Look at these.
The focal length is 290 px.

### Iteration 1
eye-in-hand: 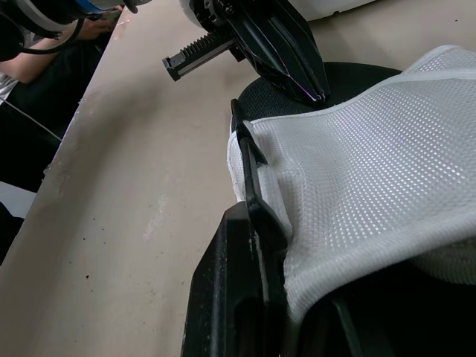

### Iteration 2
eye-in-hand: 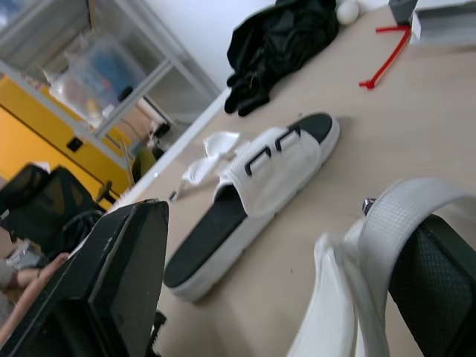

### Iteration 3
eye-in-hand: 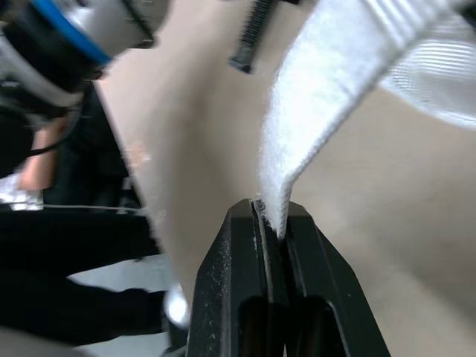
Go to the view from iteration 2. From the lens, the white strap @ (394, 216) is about 7.4 cm away.
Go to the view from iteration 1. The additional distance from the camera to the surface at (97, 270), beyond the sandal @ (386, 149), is 5.3 cm.
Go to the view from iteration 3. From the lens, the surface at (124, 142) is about 30.2 cm away.
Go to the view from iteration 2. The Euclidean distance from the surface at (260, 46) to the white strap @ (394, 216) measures 58.7 cm.
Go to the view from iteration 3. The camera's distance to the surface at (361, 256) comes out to 11.2 cm.
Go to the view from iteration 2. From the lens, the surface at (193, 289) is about 27.1 cm away.
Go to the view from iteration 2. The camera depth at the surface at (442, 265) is 6.4 cm.
